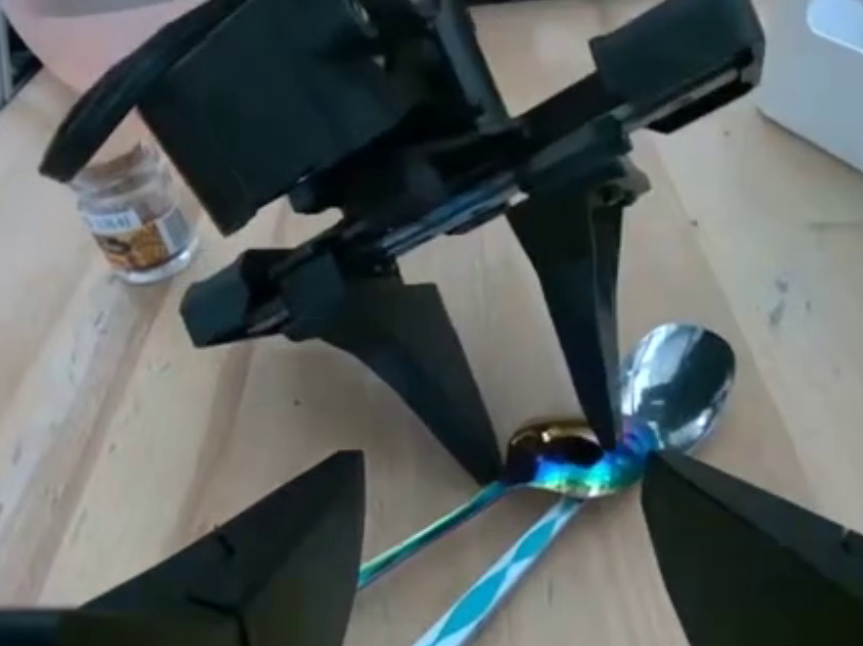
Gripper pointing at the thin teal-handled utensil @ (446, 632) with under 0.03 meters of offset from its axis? Nope
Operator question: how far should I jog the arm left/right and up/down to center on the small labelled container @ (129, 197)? Move 0.139 meters to the left and 0.024 meters up to align with the small labelled container @ (129, 197).
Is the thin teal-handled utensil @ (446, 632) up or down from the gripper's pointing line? In the gripper's own frame, the vertical direction toward the thin teal-handled utensil @ (446, 632) is down.
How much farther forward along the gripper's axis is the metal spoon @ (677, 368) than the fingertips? 0.098 meters forward.
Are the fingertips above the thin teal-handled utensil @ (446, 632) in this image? Yep.
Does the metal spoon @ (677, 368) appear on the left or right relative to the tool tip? My answer: right.
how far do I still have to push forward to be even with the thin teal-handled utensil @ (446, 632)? 0.039 meters along the approach axis.
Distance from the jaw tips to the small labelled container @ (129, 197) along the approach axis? 0.183 meters along the approach axis.
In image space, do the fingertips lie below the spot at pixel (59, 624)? Nope.
